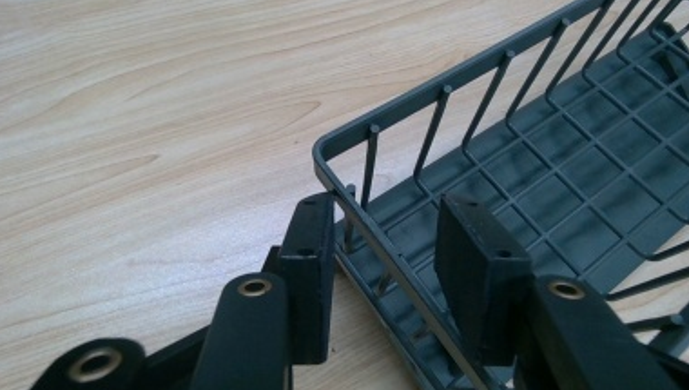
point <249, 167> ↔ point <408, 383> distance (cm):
13.7
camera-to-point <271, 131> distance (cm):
23.2
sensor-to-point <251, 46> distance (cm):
26.2
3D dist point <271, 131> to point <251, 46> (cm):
7.0
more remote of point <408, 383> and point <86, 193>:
point <86, 193>
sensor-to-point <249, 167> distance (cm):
22.1
